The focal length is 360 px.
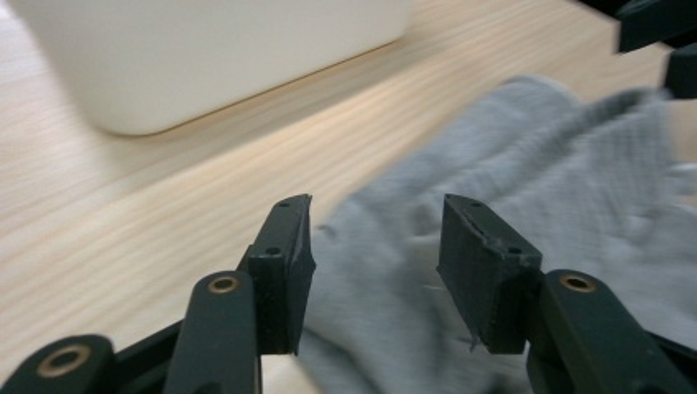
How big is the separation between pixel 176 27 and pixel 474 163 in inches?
6.95

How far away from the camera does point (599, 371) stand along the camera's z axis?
4.8 centimetres

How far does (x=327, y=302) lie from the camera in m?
0.16

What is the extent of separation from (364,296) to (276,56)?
0.16 metres

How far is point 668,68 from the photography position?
5.90 inches

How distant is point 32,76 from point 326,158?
200mm

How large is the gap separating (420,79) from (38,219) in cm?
26.2

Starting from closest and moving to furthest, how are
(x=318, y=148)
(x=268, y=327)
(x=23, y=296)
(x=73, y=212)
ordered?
(x=268, y=327), (x=23, y=296), (x=73, y=212), (x=318, y=148)

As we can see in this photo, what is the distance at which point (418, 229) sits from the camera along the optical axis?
187mm

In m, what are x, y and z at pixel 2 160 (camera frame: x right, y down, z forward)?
(-0.187, -0.020, 0.192)

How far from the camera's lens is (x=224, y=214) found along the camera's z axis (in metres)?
0.19

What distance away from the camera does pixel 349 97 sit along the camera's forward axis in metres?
0.26

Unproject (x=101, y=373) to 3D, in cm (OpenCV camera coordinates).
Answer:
(-3.7, 2.6, 5.2)

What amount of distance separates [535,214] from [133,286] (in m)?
0.20

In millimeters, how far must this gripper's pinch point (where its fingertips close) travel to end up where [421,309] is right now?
71

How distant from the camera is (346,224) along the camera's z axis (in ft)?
0.61

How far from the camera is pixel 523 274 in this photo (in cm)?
7.2

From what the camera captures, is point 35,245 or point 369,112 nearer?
point 35,245

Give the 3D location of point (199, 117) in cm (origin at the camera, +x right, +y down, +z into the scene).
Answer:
(-9.6, -5.2, 22.9)

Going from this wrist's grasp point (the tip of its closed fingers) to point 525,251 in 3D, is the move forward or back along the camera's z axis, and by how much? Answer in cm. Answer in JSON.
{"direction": "back", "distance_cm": 4.1}

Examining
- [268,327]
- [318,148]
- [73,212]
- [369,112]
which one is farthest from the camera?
[369,112]

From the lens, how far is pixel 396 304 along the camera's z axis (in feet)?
0.54

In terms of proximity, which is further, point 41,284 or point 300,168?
point 300,168

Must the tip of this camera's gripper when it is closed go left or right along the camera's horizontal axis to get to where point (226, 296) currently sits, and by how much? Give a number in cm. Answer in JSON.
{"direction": "left", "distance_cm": 3.2}

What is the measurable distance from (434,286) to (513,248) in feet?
0.33

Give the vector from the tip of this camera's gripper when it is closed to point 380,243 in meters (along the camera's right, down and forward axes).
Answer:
(0.007, 0.016, 0.068)
